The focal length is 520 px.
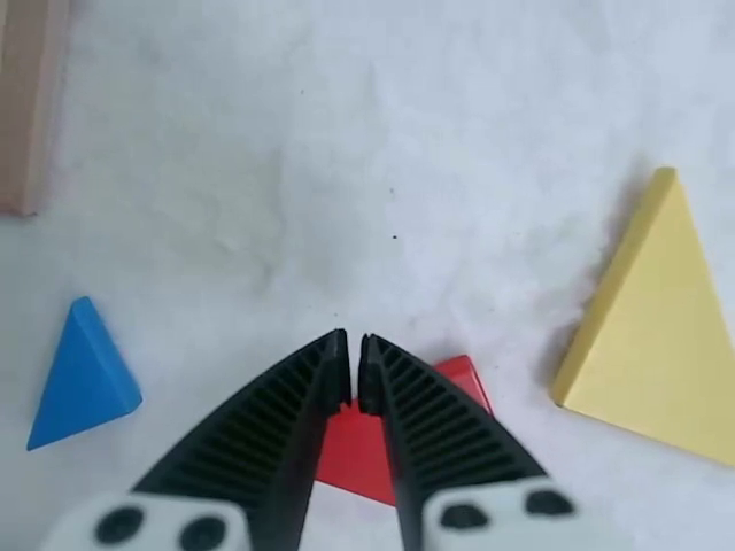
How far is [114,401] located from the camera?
14.9 cm

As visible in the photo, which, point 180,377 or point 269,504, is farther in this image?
point 180,377

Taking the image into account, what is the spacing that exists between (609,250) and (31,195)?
0.156m

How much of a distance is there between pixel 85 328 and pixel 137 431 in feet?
0.118

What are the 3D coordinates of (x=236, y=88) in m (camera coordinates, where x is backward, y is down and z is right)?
(-0.134, -0.046, -0.032)

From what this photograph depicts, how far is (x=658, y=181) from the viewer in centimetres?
13.4

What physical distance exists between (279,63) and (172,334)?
80mm

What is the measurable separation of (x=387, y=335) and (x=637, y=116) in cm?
8.8

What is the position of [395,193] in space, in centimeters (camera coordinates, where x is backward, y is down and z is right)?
(-14.0, -2.0, 0.9)

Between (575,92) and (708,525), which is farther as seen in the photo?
(708,525)

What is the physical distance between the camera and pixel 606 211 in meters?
0.141

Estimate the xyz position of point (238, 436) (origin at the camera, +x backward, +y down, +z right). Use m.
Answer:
(-0.094, 0.030, -0.022)

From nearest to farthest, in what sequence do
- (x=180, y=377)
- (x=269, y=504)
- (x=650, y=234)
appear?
(x=269, y=504)
(x=650, y=234)
(x=180, y=377)

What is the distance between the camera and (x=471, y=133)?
13.6 centimetres

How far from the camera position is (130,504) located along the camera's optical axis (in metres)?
0.075

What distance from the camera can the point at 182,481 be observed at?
0.275 ft

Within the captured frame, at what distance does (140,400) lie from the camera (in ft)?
0.506

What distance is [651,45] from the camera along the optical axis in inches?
5.16

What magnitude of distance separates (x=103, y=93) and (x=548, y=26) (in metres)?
0.114

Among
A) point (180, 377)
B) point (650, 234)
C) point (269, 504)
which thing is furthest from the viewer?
point (180, 377)

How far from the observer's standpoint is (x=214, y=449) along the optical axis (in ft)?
0.297

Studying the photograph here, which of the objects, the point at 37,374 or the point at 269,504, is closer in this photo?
the point at 269,504

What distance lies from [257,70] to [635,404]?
13.5 cm
